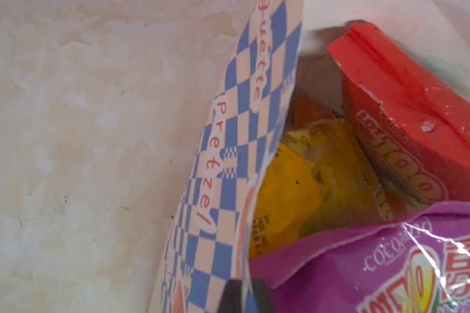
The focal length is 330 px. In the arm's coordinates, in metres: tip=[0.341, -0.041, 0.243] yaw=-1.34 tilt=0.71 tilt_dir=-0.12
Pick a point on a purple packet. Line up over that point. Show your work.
Purple packet: pixel (399, 301)
Spot straight below the gripper: (171, 217)
Gap right in the image: about 0.069 m
Gap up in the image: about -0.011 m
Image right, in the arm's axes = (cos(yaw), sin(yaw)) = (cos(-1.34), sin(-1.34)) = (0.229, -0.973)
Image up, in the arm's axes = (-sin(yaw), cos(yaw)) = (0.973, 0.229)
Move = gap right * image right + gap up * image up = 0.069 * (0.229, -0.973) + (-0.011) * (0.973, 0.229) = (0.005, -0.070) m
Goal = tip + move = (0.341, -0.041) + (0.005, -0.070) = (0.346, -0.111) m
Distance to move = sqrt(0.005^2 + (-0.070)^2) = 0.070 m
Lined up to begin with (within 0.02 m)? 0.070 >= 0.02, so no
